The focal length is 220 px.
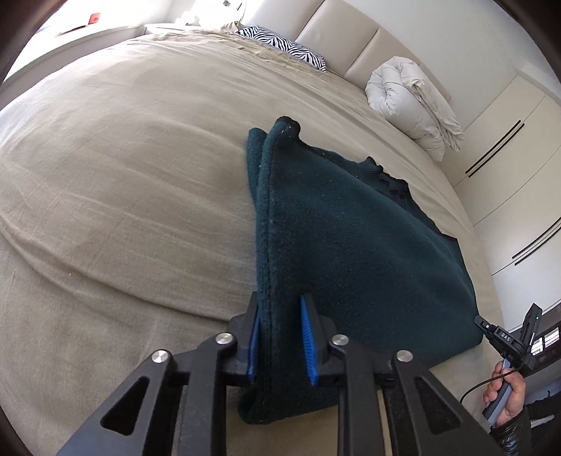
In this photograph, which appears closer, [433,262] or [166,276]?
[166,276]

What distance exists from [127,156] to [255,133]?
0.122 m

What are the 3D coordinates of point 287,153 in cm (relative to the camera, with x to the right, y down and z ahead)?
(0.7, -8.4, 19.3)

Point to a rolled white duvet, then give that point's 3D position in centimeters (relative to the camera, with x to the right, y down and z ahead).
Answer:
(410, 102), at (72.7, -77.7, 84.3)

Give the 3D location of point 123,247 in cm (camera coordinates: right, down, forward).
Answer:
(-8.3, 0.3, 9.2)

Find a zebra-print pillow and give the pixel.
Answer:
(284, 49)

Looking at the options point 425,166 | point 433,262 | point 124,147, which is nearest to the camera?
point 124,147

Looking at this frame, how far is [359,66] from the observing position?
114.3 cm

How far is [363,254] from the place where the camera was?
0.551ft

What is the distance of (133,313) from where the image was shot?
0.267ft

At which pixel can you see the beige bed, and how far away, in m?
(123, 193), 0.106 m

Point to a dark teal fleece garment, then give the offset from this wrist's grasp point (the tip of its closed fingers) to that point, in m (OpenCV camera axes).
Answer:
(351, 246), offset (0.057, -0.031, 0.036)

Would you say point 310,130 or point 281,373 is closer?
point 281,373

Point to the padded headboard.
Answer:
[344, 39]

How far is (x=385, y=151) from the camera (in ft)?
1.574

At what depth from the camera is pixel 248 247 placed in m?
0.133

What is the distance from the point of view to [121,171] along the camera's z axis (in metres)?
0.111

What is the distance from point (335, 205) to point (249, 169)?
0.268 ft

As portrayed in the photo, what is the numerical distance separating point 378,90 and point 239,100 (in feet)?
4.373

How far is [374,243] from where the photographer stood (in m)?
0.183

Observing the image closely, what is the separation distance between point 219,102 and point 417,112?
3.951 feet

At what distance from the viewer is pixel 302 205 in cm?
16.3
